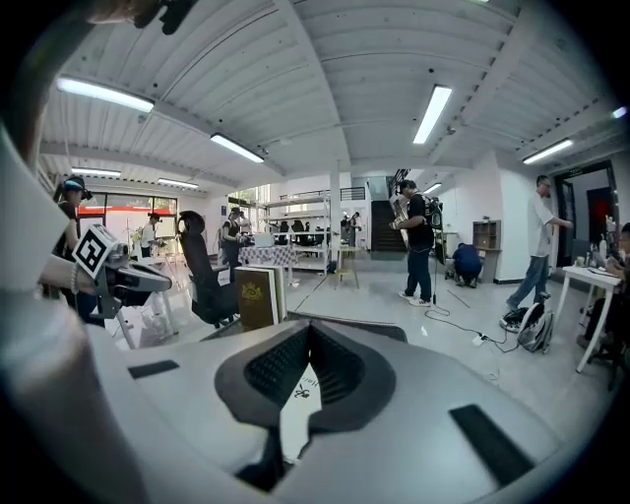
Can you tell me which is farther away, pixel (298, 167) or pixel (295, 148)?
It's pixel (298, 167).
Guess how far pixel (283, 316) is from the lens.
The camera is 56 cm from pixel (283, 316).
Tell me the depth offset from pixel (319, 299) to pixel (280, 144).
About 48 cm.
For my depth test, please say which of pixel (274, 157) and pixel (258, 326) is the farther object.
Pixel (274, 157) is more distant.
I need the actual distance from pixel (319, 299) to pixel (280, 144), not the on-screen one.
Roughly 310 cm in a straight line.
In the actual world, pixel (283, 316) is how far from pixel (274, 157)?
Somewhere around 374 cm.
